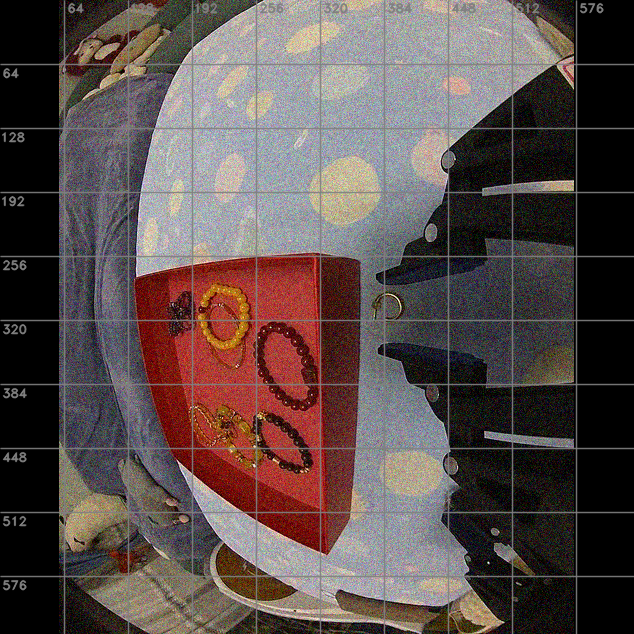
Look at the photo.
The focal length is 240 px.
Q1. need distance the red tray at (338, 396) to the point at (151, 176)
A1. It's about 413 mm.

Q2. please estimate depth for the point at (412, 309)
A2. Approximately 131 mm.

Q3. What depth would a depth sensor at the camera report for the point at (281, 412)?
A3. Close to 191 mm.

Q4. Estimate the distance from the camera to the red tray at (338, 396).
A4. Maybe 124 mm.

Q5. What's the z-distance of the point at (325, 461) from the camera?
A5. About 115 mm.

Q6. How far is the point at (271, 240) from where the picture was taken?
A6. It's 169 mm away.

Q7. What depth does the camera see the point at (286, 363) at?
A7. Its depth is about 178 mm.

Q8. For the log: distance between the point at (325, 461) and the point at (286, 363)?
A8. I get 81 mm.

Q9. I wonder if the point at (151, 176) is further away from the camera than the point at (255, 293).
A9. Yes.

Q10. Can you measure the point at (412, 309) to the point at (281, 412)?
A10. It comes to 134 mm.

